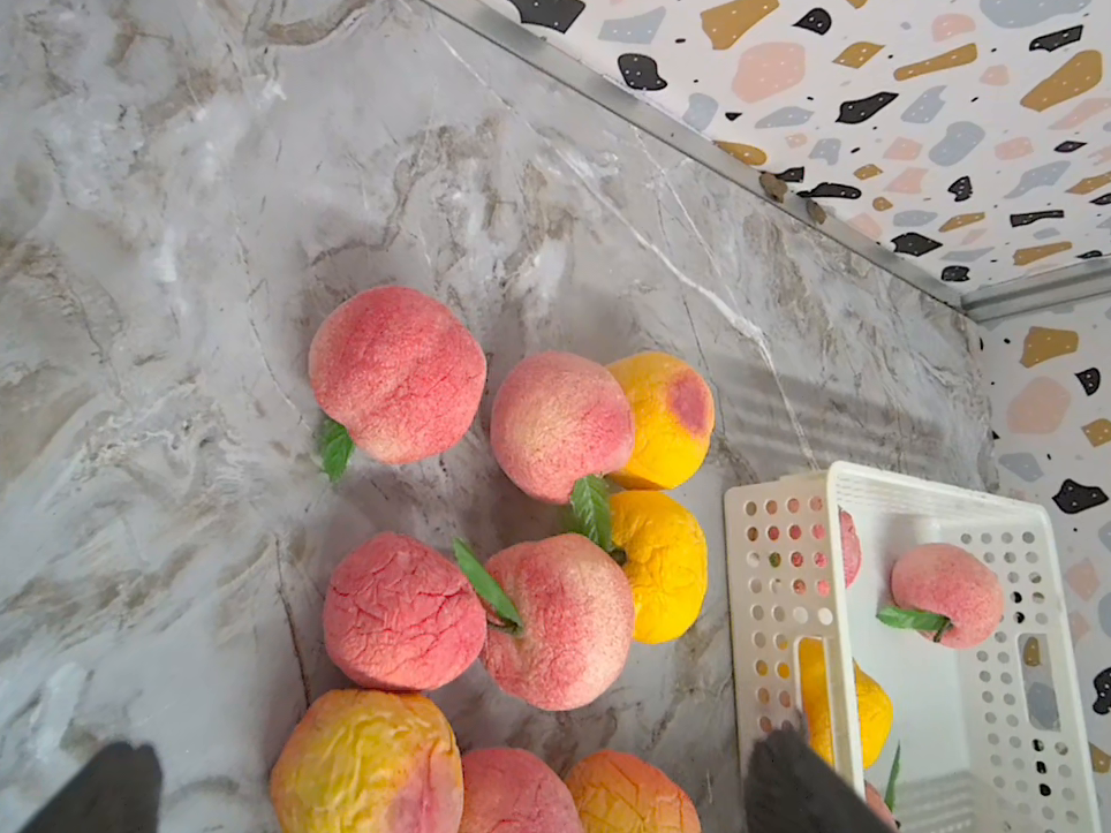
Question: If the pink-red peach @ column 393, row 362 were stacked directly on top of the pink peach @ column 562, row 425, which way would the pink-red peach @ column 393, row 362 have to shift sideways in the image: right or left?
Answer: right

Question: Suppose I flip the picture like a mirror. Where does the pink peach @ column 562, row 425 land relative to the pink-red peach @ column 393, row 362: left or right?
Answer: left

